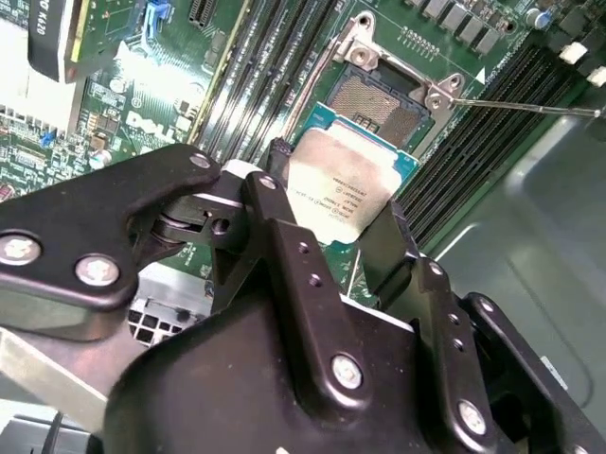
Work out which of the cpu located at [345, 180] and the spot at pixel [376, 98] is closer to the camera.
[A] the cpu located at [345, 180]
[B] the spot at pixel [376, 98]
A

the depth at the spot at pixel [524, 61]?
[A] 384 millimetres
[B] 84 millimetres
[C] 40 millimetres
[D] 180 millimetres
D

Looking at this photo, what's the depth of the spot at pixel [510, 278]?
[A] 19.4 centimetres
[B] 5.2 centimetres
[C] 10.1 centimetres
A

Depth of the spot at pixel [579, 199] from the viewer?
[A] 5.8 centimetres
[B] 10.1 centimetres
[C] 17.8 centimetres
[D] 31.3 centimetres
C

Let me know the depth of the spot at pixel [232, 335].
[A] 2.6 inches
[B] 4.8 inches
A

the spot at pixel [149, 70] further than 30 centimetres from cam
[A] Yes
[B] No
B

